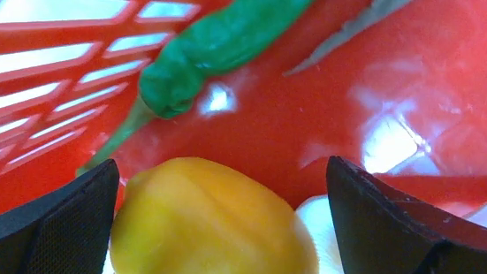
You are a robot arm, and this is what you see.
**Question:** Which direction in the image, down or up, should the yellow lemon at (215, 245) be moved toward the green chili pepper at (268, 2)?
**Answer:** up

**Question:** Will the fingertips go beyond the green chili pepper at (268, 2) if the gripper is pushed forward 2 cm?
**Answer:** no

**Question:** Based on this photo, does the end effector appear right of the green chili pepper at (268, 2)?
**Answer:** no

